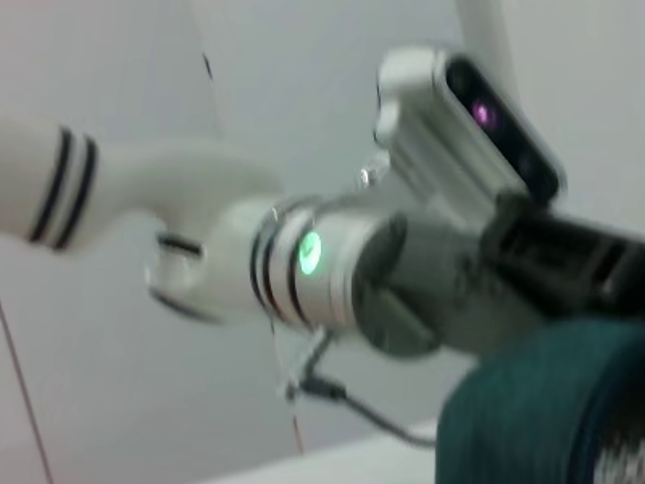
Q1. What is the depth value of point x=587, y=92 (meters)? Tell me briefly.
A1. Measured from the camera, point x=587, y=92 is 1.129 m away.

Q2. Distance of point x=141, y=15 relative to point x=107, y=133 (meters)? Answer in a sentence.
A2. Point x=141, y=15 lies at a distance from point x=107, y=133 of about 0.182 m.

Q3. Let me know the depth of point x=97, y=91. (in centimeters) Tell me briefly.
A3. Along the camera's viewing axis, point x=97, y=91 is 151.1 cm out.

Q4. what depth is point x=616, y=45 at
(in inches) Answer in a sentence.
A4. From where the picture was taken, point x=616, y=45 is about 40.3 in away.

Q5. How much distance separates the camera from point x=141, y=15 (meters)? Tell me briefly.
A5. The camera sees point x=141, y=15 at a depth of 1.505 m.

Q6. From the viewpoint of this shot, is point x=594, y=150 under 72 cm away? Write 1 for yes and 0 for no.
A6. 0

